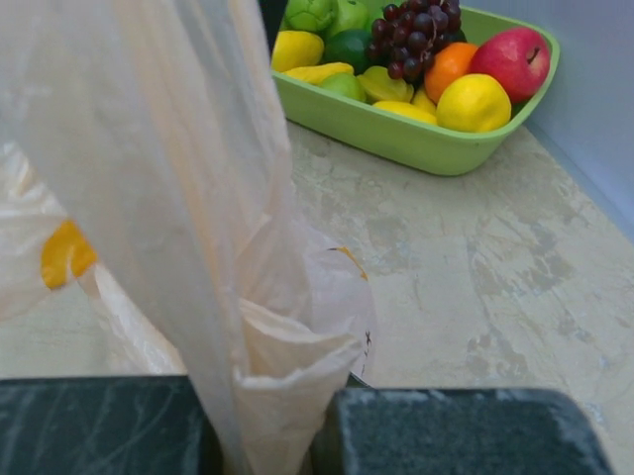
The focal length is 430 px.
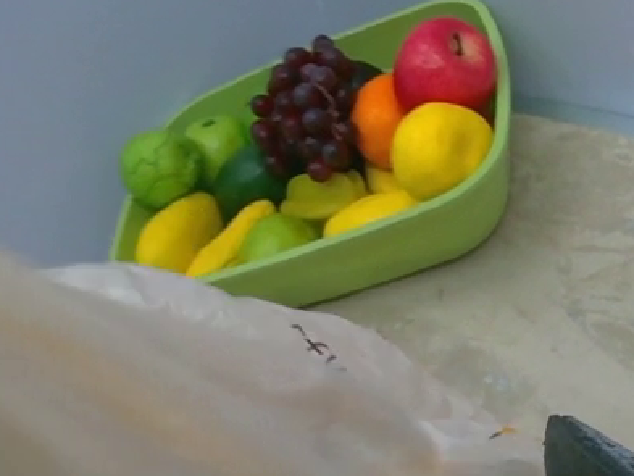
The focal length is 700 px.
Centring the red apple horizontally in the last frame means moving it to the left.
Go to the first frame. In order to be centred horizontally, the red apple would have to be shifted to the left.
